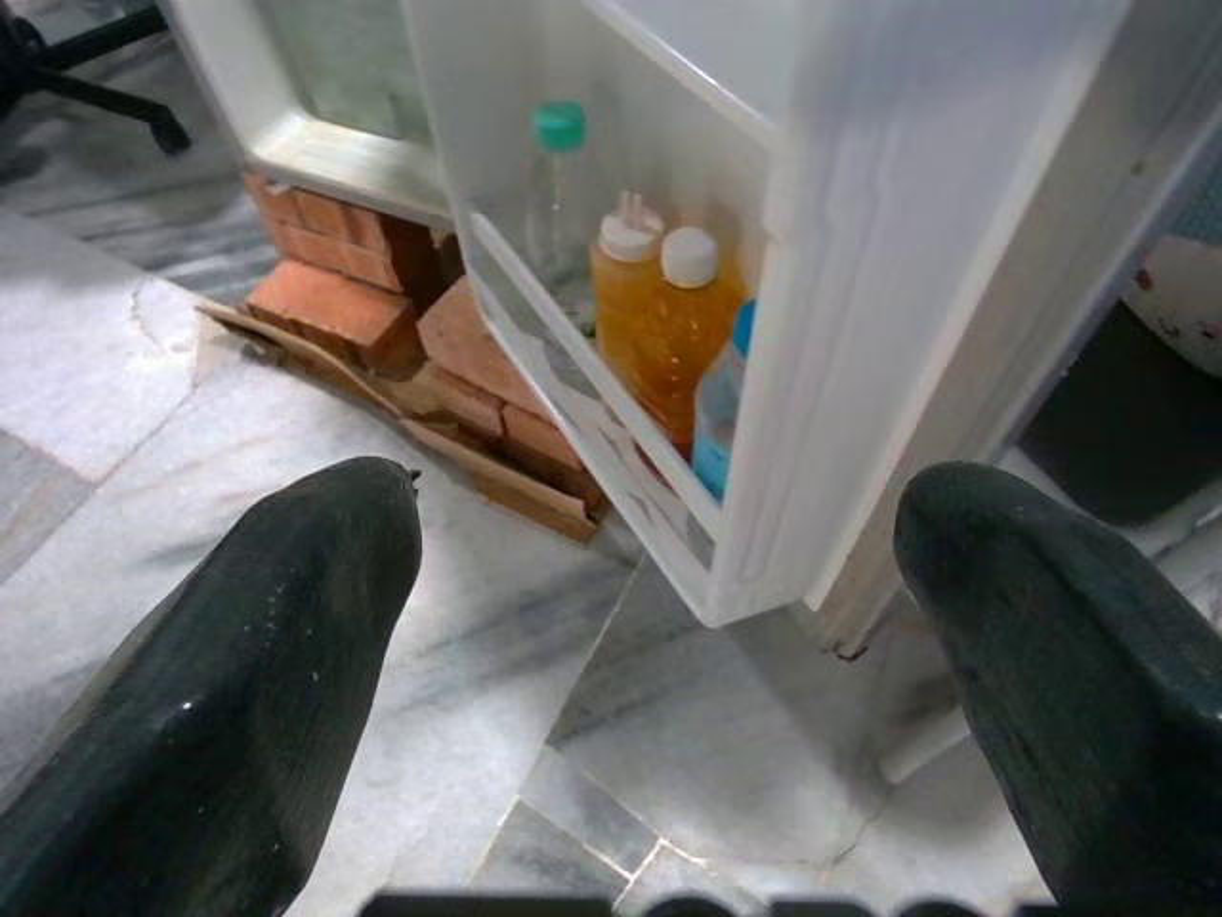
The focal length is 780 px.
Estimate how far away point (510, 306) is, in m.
0.589
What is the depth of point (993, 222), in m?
0.252
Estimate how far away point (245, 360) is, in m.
1.026
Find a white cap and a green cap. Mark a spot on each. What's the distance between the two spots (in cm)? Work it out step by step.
White cap: pixel (690, 249), depth ≈ 40.5 cm
Green cap: pixel (558, 119), depth ≈ 44.7 cm
Difference across the image ≈ 11.1 cm
Depth difference = 44.7 - 40.5 = 4.2 cm
Straight-line distance = sqrt(difference across the image^2 + depth difference^2) = sqrt(11.1^2 + 4.2^2) = 11.9 cm
